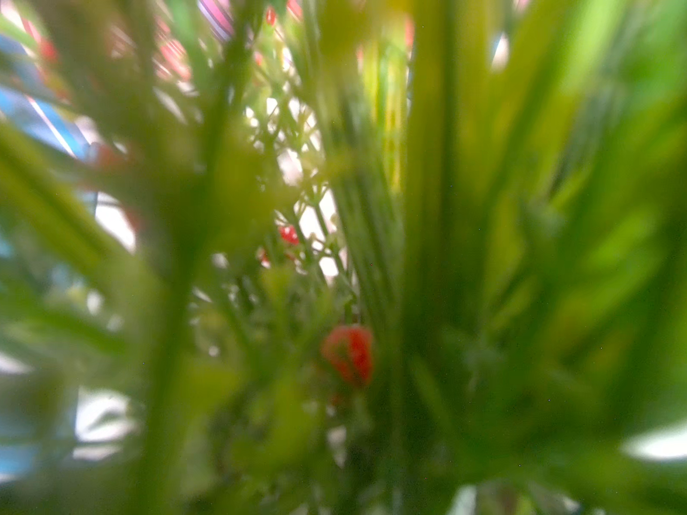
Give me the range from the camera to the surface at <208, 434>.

7.2 cm.

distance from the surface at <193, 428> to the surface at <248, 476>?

2.0 cm.

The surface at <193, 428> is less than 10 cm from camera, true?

Yes.

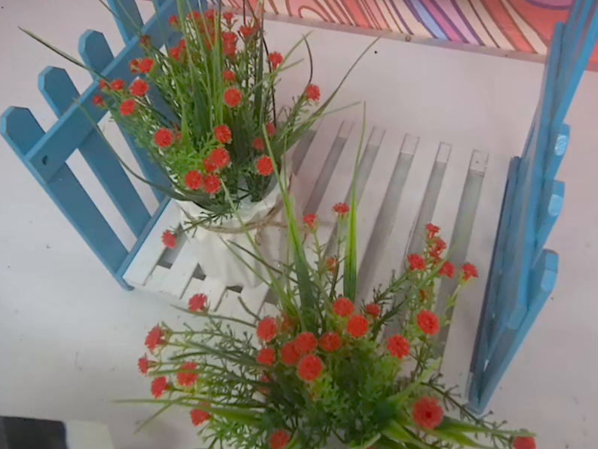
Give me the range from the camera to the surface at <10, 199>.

48.9 cm.

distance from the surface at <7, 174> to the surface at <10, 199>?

3.2 cm.

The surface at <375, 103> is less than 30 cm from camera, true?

No.

